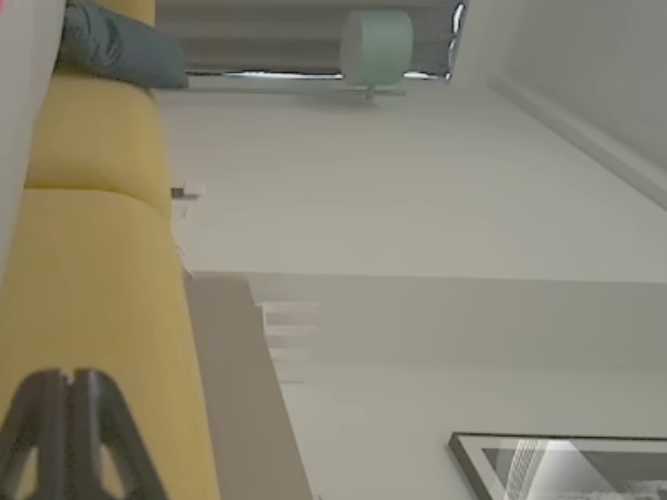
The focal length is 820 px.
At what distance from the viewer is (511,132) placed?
356.4 centimetres

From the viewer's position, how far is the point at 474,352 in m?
2.43

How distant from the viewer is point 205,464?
1056mm

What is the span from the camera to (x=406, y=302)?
90.73 inches

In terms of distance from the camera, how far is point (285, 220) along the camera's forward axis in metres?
2.49

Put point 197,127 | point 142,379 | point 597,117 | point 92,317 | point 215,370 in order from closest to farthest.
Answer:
point 142,379
point 92,317
point 215,370
point 197,127
point 597,117

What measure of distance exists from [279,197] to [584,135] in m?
1.38

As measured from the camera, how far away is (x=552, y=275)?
2.42m

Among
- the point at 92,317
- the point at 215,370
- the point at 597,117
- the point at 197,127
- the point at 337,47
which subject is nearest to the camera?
the point at 92,317

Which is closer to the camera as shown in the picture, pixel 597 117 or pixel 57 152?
pixel 57 152

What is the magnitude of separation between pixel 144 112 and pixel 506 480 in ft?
4.25

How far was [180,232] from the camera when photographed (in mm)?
2323

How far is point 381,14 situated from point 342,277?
1814mm

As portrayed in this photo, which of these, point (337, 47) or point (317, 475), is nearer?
point (317, 475)

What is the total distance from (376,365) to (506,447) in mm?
419

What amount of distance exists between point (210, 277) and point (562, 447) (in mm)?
920

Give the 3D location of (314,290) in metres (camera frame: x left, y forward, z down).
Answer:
(0.053, 2.230, 0.107)

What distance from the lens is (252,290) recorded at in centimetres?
215.7

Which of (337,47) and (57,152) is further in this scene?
(337,47)

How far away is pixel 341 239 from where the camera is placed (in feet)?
8.00

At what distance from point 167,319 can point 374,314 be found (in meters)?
1.05

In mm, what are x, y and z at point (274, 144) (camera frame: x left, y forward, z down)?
(219, 3108, -387)

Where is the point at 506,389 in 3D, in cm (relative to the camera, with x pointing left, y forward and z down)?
(-43.8, 238.5, 37.5)
